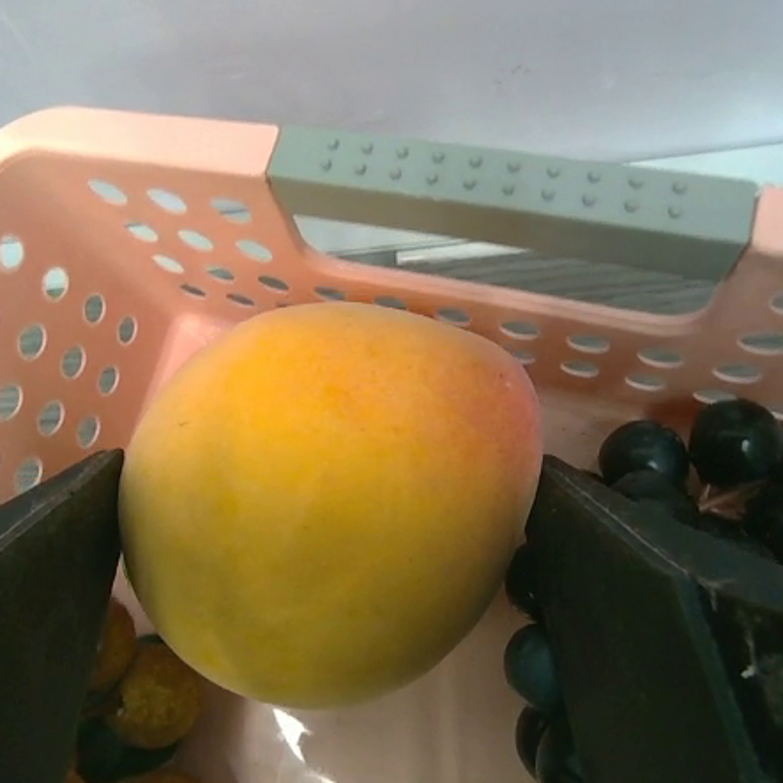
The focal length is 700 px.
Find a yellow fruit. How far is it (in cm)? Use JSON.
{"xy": [333, 467], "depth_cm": 10.8}
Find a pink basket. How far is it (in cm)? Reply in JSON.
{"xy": [105, 237], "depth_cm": 16.3}
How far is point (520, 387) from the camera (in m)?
0.133
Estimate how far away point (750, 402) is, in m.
0.143
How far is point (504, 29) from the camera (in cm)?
16.5
